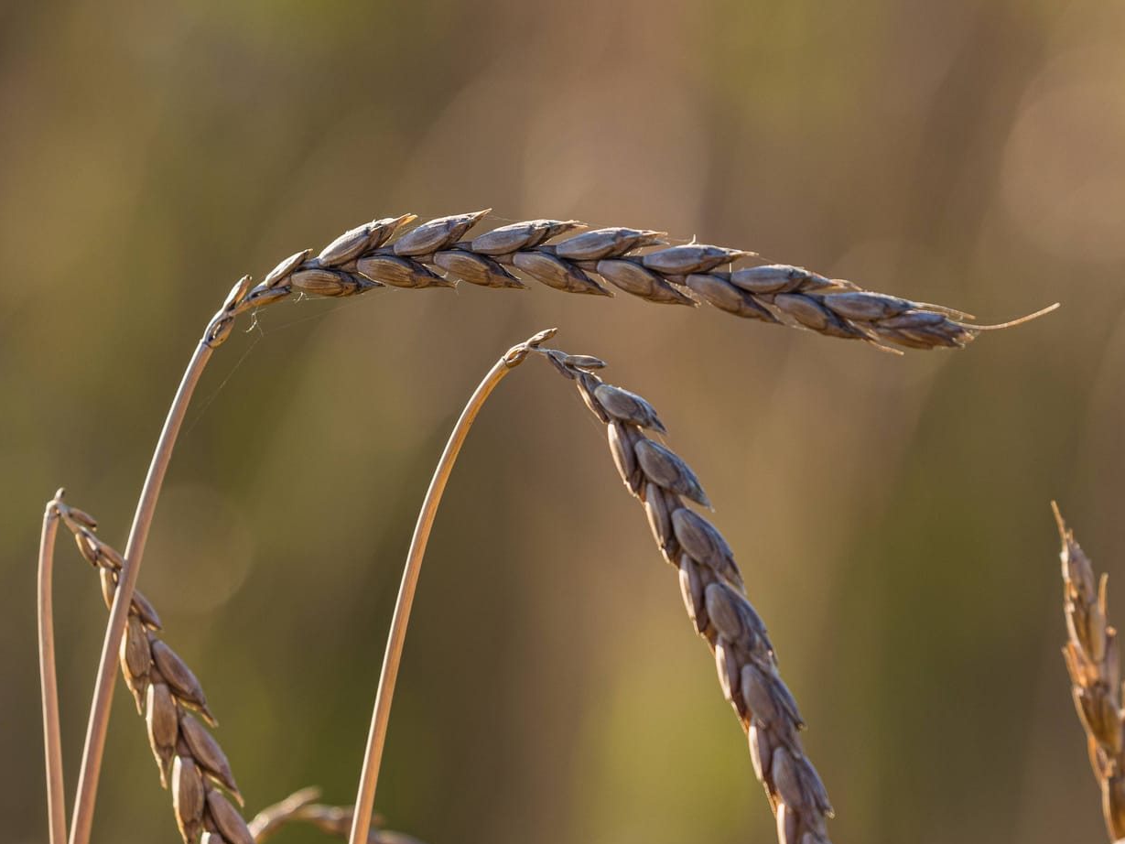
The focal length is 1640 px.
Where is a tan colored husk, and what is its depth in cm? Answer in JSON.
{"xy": [595, 273], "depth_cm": 25.0}
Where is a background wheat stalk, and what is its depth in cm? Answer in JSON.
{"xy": [194, 778], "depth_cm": 26.3}
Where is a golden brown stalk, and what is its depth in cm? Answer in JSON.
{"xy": [733, 660], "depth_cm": 23.2}
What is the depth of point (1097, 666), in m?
0.30
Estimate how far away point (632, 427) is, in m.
0.25
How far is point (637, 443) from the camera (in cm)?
24.3
